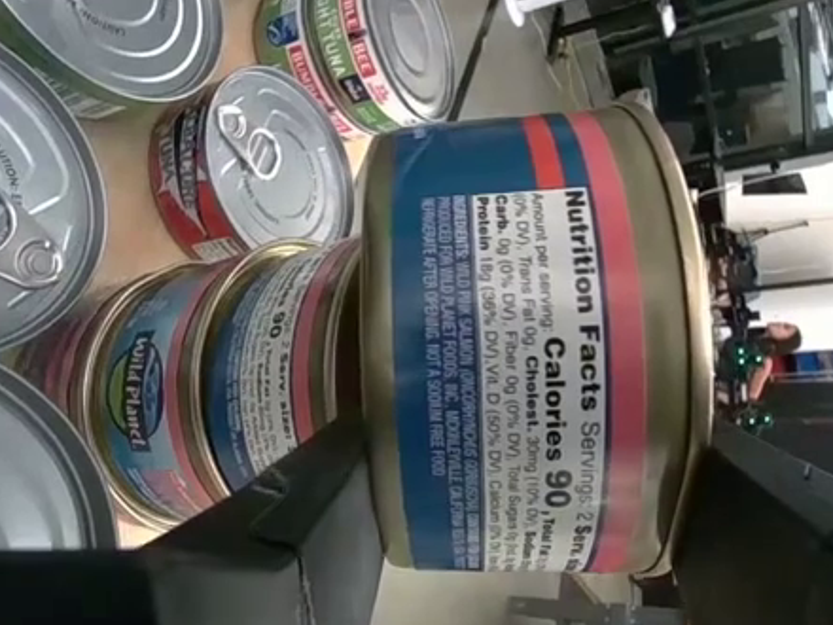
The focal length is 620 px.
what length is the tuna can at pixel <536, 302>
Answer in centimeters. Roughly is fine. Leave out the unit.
7
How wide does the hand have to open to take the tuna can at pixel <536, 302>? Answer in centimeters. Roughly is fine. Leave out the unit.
5
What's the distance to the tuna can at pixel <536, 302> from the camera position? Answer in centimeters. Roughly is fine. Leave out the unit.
8
